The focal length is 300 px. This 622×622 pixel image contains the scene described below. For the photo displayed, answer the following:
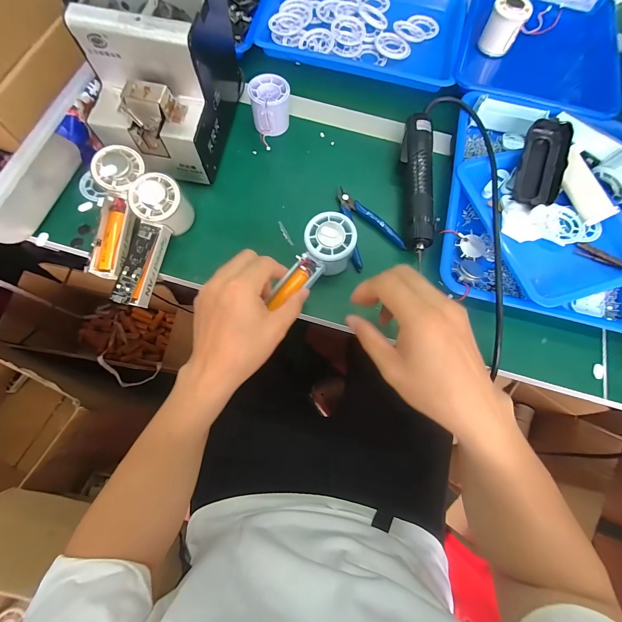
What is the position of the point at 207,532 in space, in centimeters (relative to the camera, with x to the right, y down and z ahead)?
(-14.7, 31.3, 42.8)

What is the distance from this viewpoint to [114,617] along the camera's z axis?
9.33 inches

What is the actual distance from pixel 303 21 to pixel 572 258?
1.843ft

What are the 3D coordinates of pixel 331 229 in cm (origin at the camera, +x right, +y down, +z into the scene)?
(2.2, -9.0, 33.4)

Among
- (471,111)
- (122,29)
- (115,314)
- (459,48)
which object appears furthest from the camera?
(115,314)

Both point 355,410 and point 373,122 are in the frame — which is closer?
point 373,122

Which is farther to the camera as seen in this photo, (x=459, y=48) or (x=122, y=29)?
(x=459, y=48)

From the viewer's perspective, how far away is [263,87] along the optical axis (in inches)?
16.28

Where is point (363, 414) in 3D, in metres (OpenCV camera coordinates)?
(0.117, 0.230, 0.673)

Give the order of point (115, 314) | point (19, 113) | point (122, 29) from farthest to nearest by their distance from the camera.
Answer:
point (115, 314), point (19, 113), point (122, 29)

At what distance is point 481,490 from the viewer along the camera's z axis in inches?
10.97

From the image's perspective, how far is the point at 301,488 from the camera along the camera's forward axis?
0.650 metres

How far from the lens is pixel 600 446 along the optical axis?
828 mm

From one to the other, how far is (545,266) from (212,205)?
44.1cm

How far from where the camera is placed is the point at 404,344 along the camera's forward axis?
24.1 cm

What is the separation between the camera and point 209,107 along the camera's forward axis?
36.1 cm

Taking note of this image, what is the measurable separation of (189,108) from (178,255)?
0.554ft

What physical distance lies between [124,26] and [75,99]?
106 millimetres

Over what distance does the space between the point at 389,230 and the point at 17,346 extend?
975 mm

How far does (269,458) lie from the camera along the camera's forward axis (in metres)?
0.682

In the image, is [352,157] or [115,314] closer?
[352,157]

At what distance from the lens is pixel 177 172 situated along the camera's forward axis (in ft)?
1.290

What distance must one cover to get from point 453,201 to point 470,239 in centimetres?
5.6
